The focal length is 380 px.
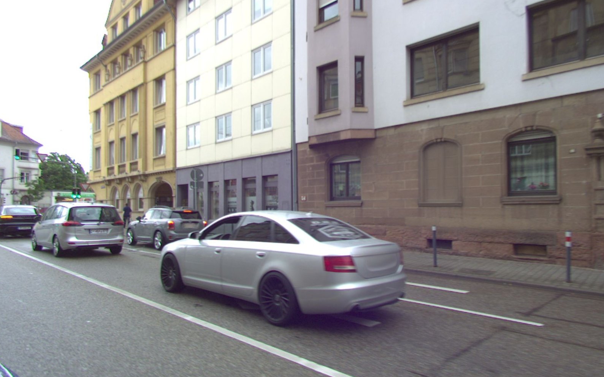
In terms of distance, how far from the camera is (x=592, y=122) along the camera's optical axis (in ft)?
28.8

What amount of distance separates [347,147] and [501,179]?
5.53 meters

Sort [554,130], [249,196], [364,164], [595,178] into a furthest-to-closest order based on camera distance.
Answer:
[249,196] → [364,164] → [554,130] → [595,178]

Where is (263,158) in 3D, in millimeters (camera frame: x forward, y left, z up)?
(17446, 1748, 1303)

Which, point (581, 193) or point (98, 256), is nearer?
point (581, 193)

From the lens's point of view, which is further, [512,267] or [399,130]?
[399,130]

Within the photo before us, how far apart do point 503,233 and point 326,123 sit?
6933 mm

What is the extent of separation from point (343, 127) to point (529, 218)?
646 centimetres

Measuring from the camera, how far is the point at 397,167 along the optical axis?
41.1ft

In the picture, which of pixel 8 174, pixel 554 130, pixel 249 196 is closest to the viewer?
pixel 554 130

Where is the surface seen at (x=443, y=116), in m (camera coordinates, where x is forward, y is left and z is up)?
(11.42, -4.31, 2.13)

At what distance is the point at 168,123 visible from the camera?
24.4 m

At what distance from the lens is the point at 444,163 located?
12039 millimetres

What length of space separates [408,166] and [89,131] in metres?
32.4

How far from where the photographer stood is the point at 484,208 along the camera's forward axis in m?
10.4

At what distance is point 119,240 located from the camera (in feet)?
39.1

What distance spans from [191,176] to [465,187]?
1578 centimetres

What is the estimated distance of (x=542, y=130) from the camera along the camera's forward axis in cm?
968

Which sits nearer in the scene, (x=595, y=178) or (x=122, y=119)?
(x=595, y=178)

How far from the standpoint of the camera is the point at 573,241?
7340 millimetres

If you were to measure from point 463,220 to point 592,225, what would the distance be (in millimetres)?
3067

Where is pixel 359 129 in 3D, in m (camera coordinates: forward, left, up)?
(13.12, -1.99, 1.98)

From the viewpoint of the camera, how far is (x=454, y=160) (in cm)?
1186
